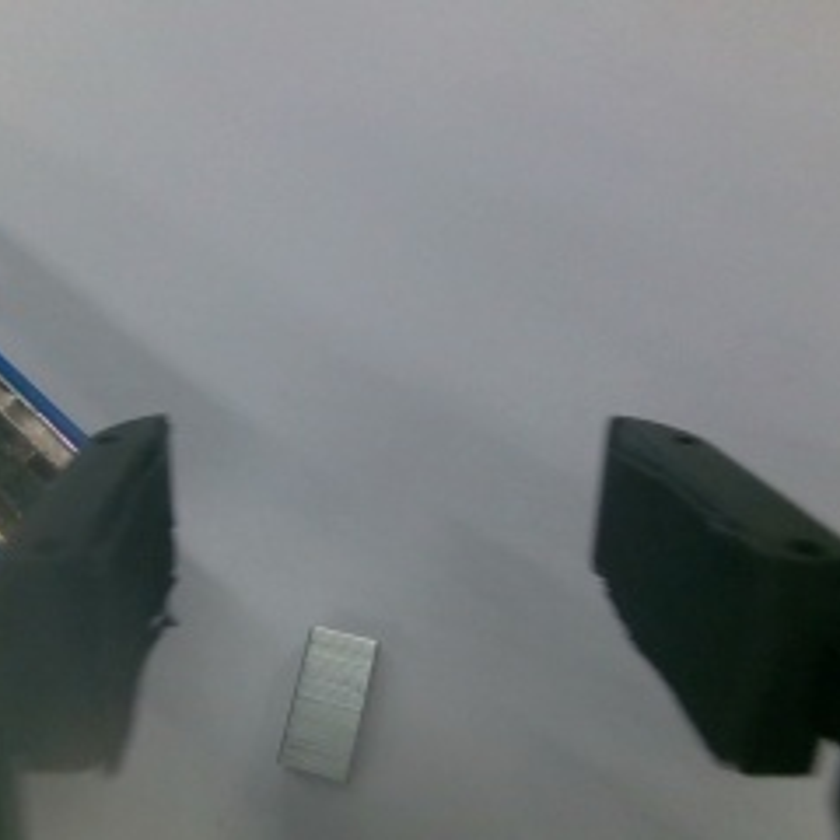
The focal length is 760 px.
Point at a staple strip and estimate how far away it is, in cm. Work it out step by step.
Location: (330, 698)
Edges: (310, 776), (346, 633)
Size in the image = sqrt((346 - 310)^2 + (776 - 633)^2) = 147 px
Physical size: about 2.5 cm
Depth = focal length * physical size / size in the image = 760 * 2.5 / 147 = 12.9 cm
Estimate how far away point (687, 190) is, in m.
0.17
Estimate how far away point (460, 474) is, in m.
0.15
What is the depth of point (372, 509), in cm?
15.2
